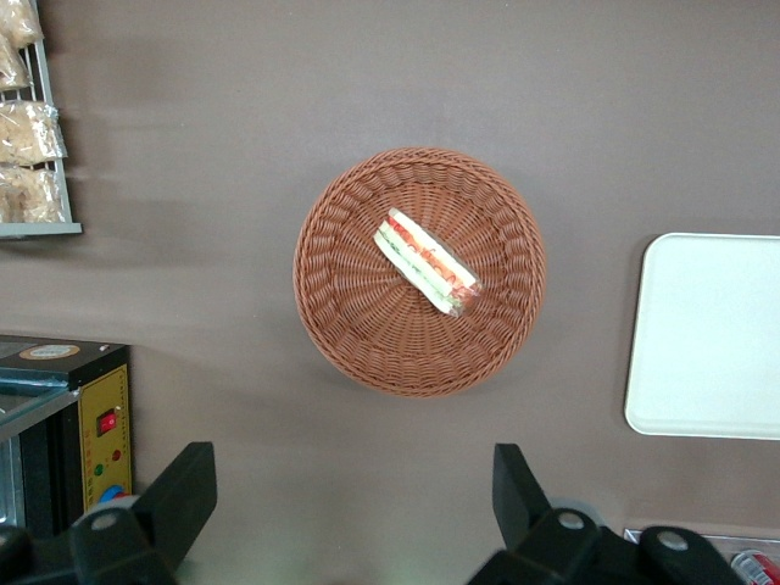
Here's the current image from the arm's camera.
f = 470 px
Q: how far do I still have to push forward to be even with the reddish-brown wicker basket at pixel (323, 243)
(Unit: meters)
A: Around 0.423 m
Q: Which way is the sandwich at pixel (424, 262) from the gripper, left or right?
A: Right
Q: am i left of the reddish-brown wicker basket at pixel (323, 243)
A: No
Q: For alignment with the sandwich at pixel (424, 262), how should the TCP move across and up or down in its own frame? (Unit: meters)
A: Right: 0.048 m and up: 0.033 m
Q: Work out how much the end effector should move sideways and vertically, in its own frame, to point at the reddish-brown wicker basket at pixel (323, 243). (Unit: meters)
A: Left: 0.070 m and up: 0.051 m
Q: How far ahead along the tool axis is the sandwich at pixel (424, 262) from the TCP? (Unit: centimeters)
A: Around 35.2 cm
